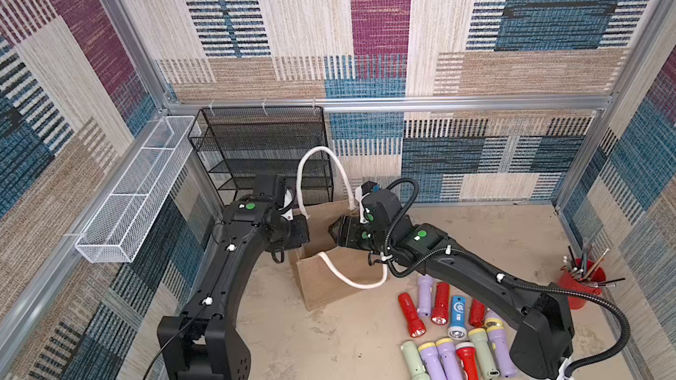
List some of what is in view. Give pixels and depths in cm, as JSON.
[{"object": "blue flashlight", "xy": [457, 331], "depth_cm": 90.7}, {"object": "purple flashlight", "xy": [446, 347], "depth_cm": 87.8}, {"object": "red pen cup", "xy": [599, 273], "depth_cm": 92.7}, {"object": "red flashlight lower row", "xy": [466, 351], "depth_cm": 87.2}, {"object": "purple flashlight", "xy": [429, 352], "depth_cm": 87.3}]
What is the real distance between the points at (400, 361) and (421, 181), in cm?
60.3
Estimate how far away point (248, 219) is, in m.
0.59
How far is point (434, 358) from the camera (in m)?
0.86
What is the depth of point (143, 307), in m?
0.86
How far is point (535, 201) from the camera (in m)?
1.27
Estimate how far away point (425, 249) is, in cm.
60.3
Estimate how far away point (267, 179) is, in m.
0.67
